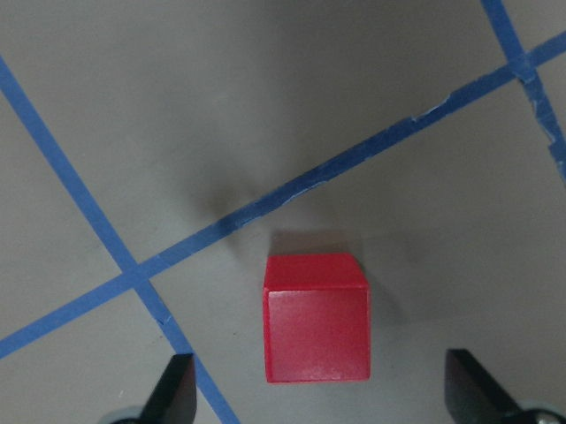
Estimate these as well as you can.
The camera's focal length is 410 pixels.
Pixel x=19, y=271 — depth? Round it.
about 0.23 m
Could you estimate how far pixel x=527, y=230 is from the camera? Round it.
about 0.23 m
Estimate the distance between the camera and pixel x=237, y=287. Round it.
about 0.23 m
How much distance separates the camera from pixel x=320, y=71? Round it.
about 0.21 m
How far is pixel x=527, y=230 located from pixel x=539, y=213? Round it.
about 0.01 m
i need the depth for pixel x=51, y=284
Round it.
about 0.23 m
How far from the camera would you say pixel x=539, y=213 is? Round it.
about 0.23 m
